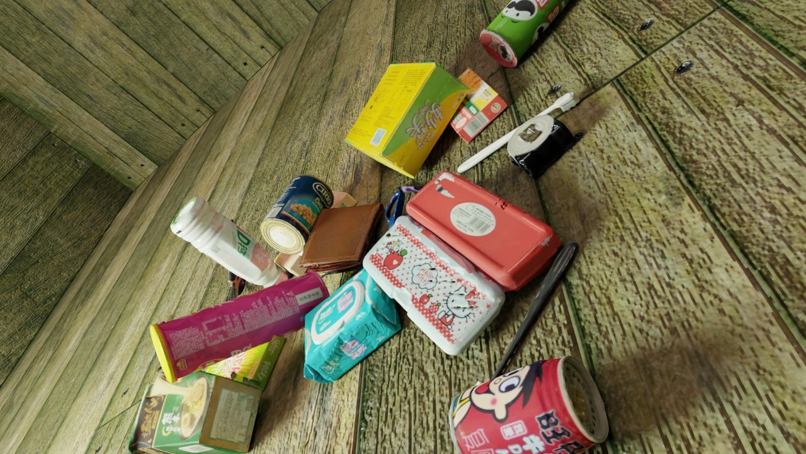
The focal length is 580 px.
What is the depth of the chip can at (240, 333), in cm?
72.1
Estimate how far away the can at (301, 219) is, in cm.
89.6
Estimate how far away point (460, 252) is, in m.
0.586
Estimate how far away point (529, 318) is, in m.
0.503
